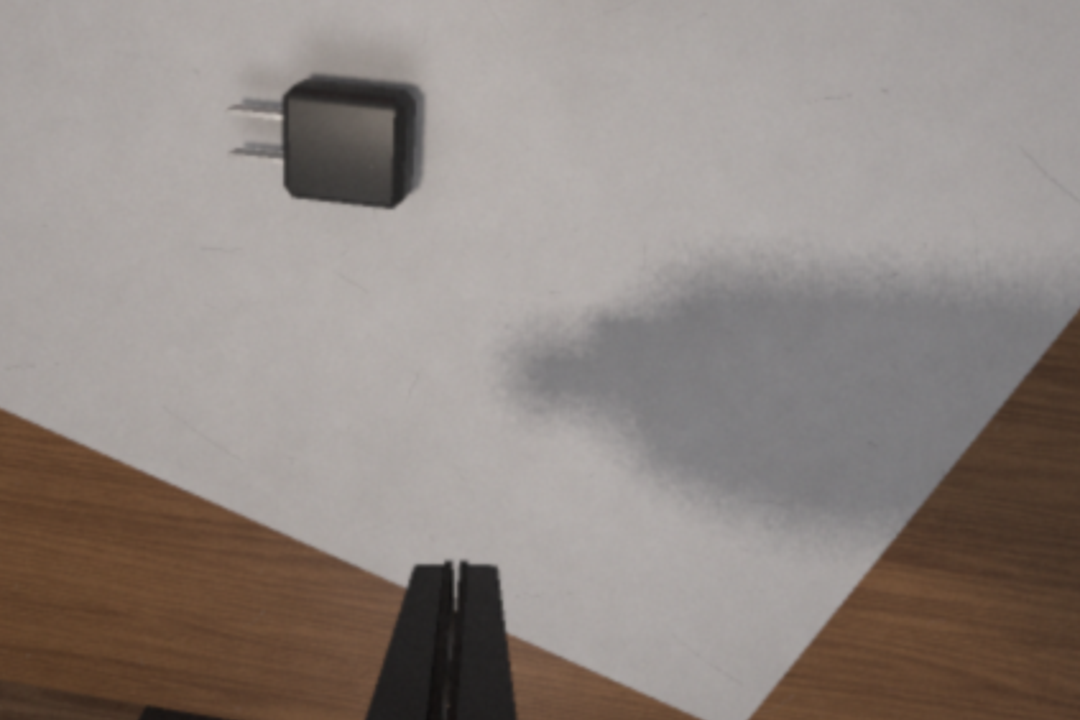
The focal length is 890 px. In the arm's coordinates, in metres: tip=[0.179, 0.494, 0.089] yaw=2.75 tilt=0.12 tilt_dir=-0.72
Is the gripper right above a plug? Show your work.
Plug: at (340, 144)
Going straight down, the gripper lands at: (523, 317)
Offset right in the picture: about -0.048 m
Offset up in the picture: about 0.057 m
Picture right, in the arm's axes = (cos(yaw), sin(yaw)) = (cos(2.75), sin(2.75)) = (-0.924, 0.382)
Picture up, in the arm's axes = (-sin(yaw), cos(yaw)) = (-0.382, -0.924)
Move = offset right * picture right + offset up * picture up = -0.048 * (-0.924, 0.382) + 0.057 * (-0.382, -0.924) = (0.023, -0.071) m
Goal = tip + move = (0.179, 0.494) + (0.023, -0.071) = (0.202, 0.423) m
Distance to move = sqrt(0.023^2 + (-0.071)^2) = 0.075 m
Lined up (within 0.02 m)? 0.075 >= 0.02, so no
